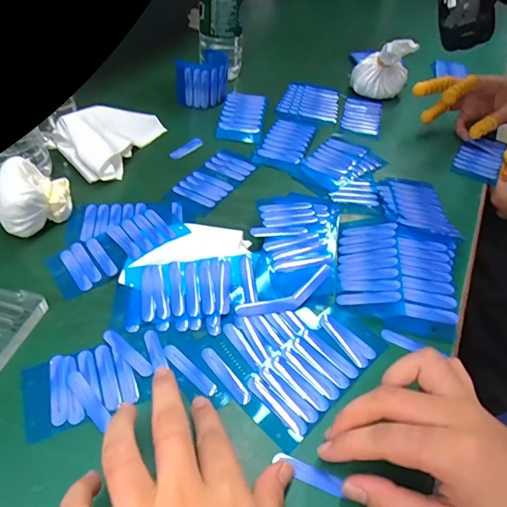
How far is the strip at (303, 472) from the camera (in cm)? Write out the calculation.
Edge pixels: (272, 458), (342, 489)
Actual size ~ 4.7 cm
Size in pixels = sqrt((342 - 272)**2 + (489 - 458)**2) = 77 px
Focal length ~ 410 px
Distance from the camera = focal length * actual size / size in pixels = 410 * 4.7 / 77 = 25.0 cm
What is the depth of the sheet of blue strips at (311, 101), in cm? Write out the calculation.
Edge pixels: (278, 102), (338, 110)
Actual size ~ 8.8 cm
Size in pixels = sqrt((338 - 278)**2 + (110 - 102)**2) = 61 px
Distance from the camera = focal length * actual size / size in pixels = 410 * 8.8 / 61 = 59.1 cm
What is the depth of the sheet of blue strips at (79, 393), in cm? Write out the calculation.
Edge pixels: (24, 426), (152, 367)
Actual size ~ 9.6 cm
Size in pixels = sqrt((152 - 24)**2 + (426 - 367)**2) = 141 px
Distance from the camera = focal length * actual size / size in pixels = 410 * 9.6 / 141 = 27.9 cm
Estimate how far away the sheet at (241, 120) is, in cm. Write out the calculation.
Edge pixels: (246, 94), (236, 141)
Actual size ~ 6.3 cm
Size in pixels = sqrt((246 - 236)**2 + (141 - 94)**2) = 48 px
Distance from the camera = focal length * actual size / size in pixels = 410 * 6.3 / 48 = 53.8 cm
